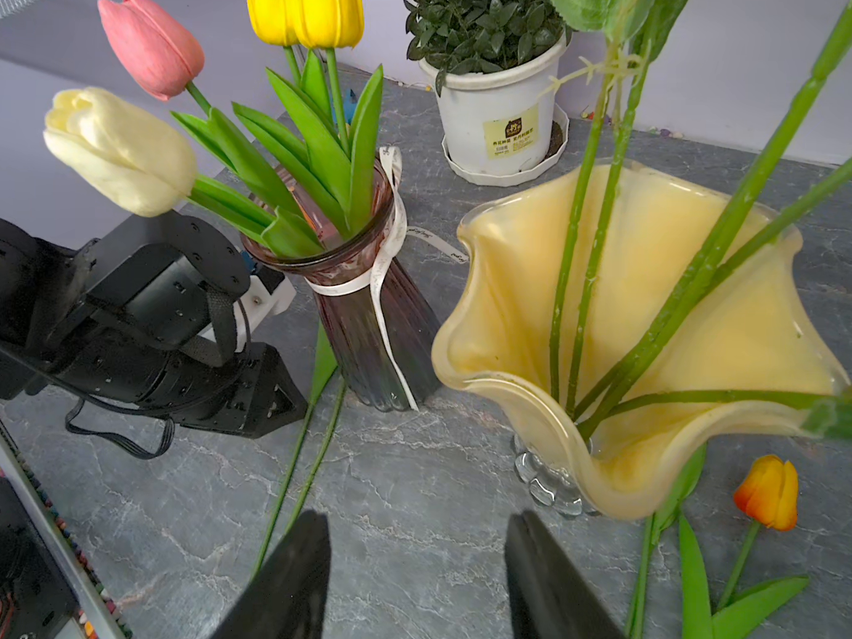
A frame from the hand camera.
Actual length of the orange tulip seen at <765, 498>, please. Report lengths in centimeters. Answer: 4.3 centimeters
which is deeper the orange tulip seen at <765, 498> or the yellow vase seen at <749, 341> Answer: The orange tulip
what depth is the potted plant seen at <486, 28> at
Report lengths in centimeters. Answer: 39.8 centimeters
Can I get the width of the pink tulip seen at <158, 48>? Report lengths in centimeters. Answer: 3.2 centimeters
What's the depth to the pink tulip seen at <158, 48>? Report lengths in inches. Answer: 7.8 inches
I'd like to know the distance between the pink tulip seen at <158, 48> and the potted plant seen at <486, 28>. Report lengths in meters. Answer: 0.307 meters
